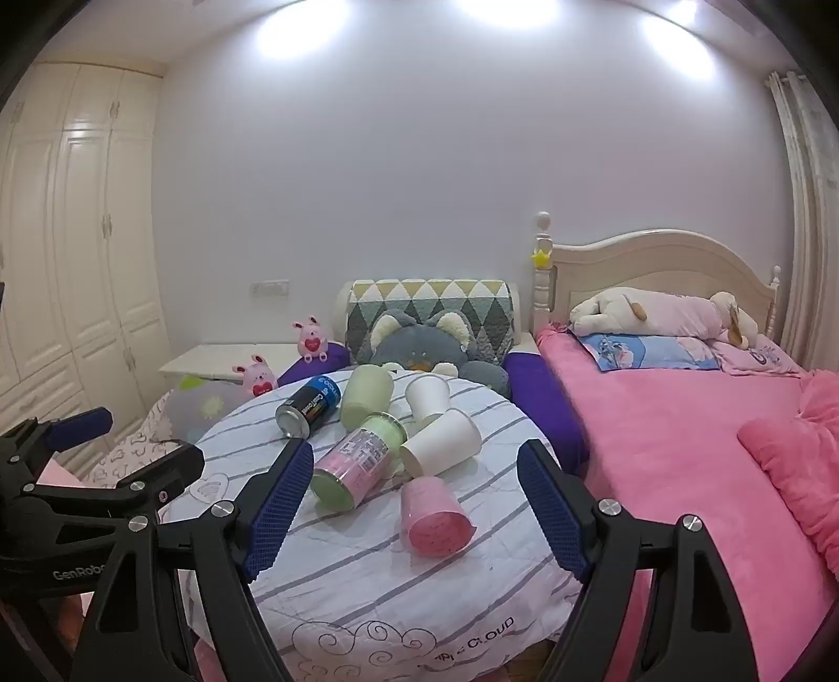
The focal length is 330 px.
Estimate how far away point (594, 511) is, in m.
0.071
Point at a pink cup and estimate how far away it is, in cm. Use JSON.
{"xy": [438, 529], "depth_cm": 26.5}
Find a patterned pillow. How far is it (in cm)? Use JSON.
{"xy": [485, 301], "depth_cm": 121.8}
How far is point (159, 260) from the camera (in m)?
1.499
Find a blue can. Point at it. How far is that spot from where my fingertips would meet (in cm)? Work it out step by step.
Where the fingertips would meet: pixel (416, 449), depth ~ 12.9 cm
Blue can: pixel (304, 413), depth ~ 45.2 cm
Ahead = object depth - fingertip depth = 45.2 - 12.9 = 32.3 cm
Right of the fingertips ~ -16.2 cm
Down from the fingertips ~ 4.2 cm
Straight-line distance = sqrt(ahead**2 + right**2 + down**2) = sqrt(32.3**2 + (-16.2)**2 + 4.2**2) = 36.4 cm
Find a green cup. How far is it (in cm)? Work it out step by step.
Pixel: (368, 392)
Edge pixels: (343, 394), (390, 404)
Apparent size = sqrt((390 - 343)**2 + (404 - 394)**2) = 48 px
Physical size ~ 7.4 cm
Depth = focal length * physical size / apparent size = 330 * 7.4 / 48 = 50.9 cm
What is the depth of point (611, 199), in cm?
108.3
